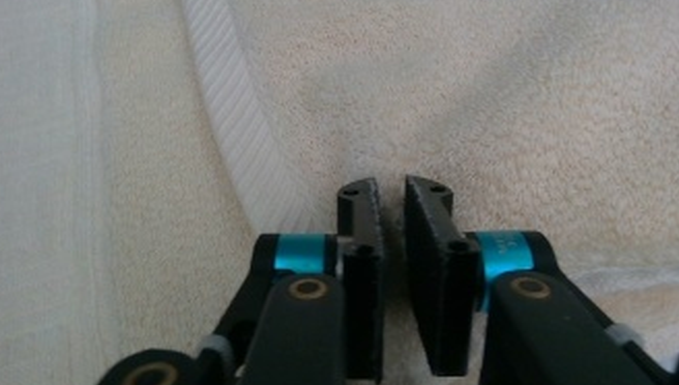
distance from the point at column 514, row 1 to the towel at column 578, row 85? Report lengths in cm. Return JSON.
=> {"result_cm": 4.9}
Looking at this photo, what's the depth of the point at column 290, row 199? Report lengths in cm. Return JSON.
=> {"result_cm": 15.5}
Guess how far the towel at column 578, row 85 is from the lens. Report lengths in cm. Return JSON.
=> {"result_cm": 17.1}
